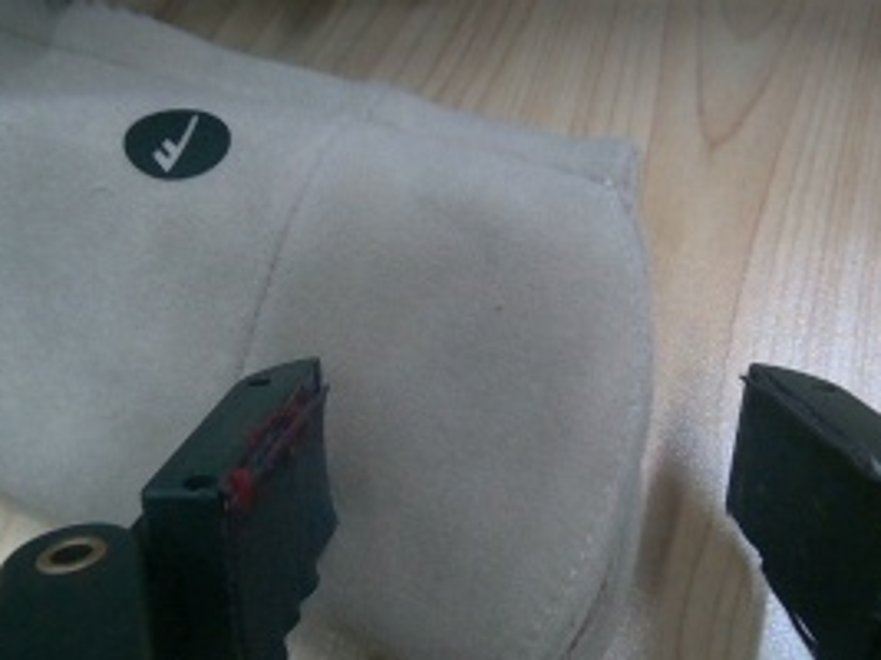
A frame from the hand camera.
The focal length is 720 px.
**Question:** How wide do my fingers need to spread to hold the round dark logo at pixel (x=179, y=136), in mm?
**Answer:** 17 millimeters

